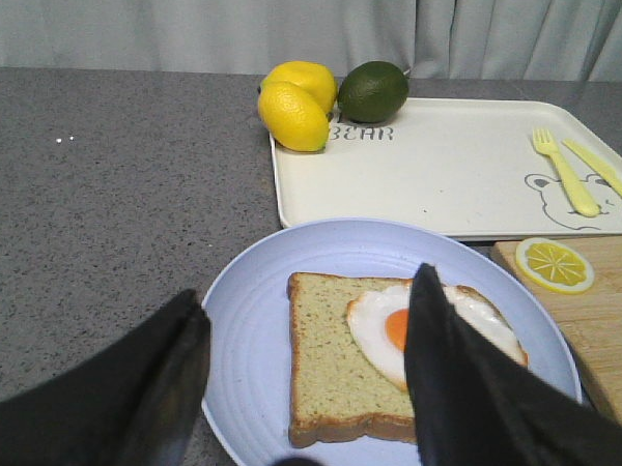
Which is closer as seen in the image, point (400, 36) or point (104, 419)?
point (104, 419)

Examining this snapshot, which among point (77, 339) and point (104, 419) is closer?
point (104, 419)

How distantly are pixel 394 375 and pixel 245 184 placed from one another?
24.8 cm

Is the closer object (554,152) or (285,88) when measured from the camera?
(285,88)

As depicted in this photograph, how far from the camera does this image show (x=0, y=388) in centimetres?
29.4

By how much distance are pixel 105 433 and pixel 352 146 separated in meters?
0.490

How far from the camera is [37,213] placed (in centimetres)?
41.5

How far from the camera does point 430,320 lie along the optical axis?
0.350ft

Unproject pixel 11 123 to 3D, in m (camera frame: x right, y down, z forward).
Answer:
(-0.305, -0.112, 0.523)

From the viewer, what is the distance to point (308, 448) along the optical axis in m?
0.274

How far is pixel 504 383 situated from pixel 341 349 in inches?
8.93

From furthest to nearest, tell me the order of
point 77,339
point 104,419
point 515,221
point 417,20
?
point 417,20 → point 515,221 → point 77,339 → point 104,419

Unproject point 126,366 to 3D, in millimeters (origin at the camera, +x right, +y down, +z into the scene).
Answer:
(-28, 21, 80)

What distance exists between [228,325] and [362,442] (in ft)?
0.350

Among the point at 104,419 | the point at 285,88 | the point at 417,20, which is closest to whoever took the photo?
the point at 104,419

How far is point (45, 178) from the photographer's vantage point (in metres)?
0.454

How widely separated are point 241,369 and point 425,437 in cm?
21.9

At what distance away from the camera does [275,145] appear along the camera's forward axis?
52.4 cm

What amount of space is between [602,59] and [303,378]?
0.727 metres

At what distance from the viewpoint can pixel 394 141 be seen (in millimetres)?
556

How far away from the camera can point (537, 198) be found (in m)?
0.488

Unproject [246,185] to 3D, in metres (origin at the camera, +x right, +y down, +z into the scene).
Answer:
(-0.060, -0.044, 0.470)

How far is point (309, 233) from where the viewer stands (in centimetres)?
38.0
